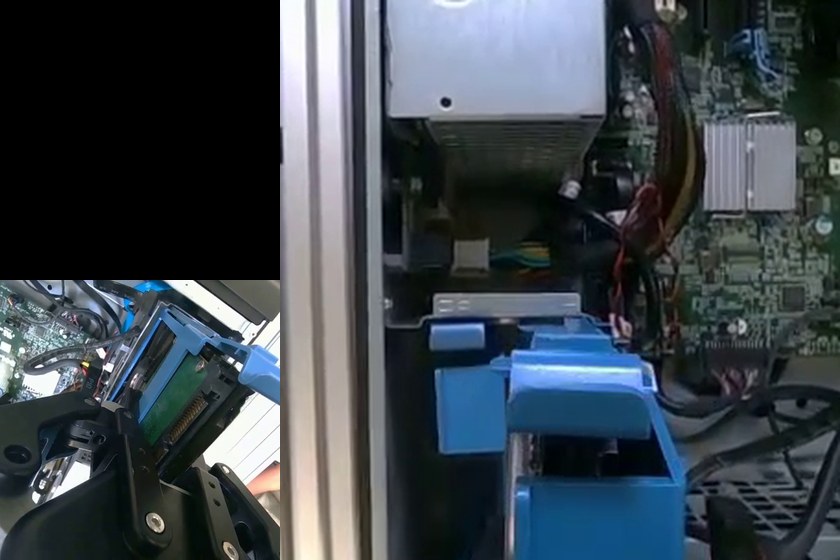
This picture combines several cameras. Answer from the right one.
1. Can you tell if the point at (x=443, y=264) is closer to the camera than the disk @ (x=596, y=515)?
No.
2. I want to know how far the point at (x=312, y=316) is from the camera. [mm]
Around 355 mm.
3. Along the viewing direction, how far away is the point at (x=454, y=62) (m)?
Around 0.21 m.
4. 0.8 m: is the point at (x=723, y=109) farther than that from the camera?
No.
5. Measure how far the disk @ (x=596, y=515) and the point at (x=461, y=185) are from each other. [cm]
Around 25 cm.
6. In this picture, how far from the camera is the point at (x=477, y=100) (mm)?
Around 209 mm.
